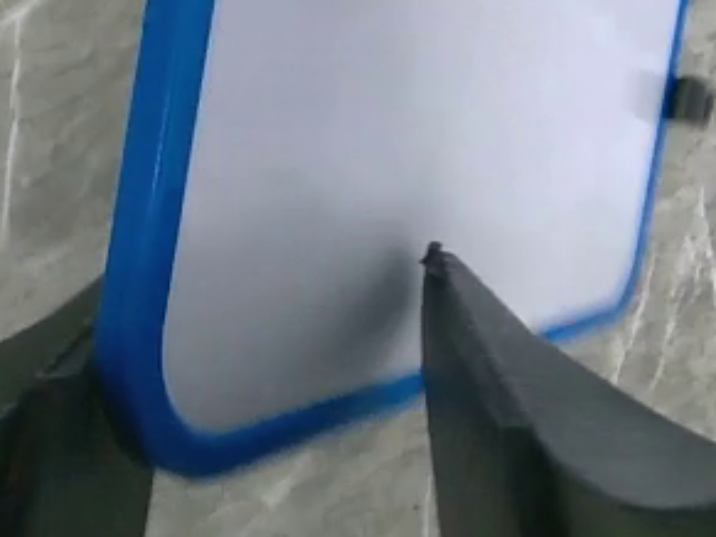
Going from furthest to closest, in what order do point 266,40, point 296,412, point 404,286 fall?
point 404,286
point 296,412
point 266,40

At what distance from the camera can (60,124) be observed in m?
0.245

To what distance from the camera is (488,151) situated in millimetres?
173

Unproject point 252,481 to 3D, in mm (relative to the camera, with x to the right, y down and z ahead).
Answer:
(-31, 62, 291)

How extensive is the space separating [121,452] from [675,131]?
248 mm

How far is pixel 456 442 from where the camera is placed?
0.115 m

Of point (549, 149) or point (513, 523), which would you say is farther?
point (549, 149)

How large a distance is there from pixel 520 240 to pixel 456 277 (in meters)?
0.064

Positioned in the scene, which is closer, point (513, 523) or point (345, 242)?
point (513, 523)

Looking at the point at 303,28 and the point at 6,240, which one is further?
the point at 6,240

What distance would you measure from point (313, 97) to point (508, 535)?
64 millimetres

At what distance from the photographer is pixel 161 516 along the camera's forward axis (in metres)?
0.284

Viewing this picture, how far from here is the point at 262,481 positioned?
0.293 meters

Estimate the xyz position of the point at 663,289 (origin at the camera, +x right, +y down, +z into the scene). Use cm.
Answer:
(10.2, 0.6, 32.9)

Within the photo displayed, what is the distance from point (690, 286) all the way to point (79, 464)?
0.895ft

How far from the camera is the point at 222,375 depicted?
12.1cm

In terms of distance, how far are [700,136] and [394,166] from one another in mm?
206

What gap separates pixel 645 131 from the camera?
248 millimetres

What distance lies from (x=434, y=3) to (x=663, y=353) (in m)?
0.221

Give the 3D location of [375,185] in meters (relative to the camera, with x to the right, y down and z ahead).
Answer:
(0.003, -0.012, 0.142)

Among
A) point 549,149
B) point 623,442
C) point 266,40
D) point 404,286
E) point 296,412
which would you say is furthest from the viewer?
point 549,149

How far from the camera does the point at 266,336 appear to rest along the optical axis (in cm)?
12.6

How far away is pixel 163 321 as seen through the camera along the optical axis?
110 mm
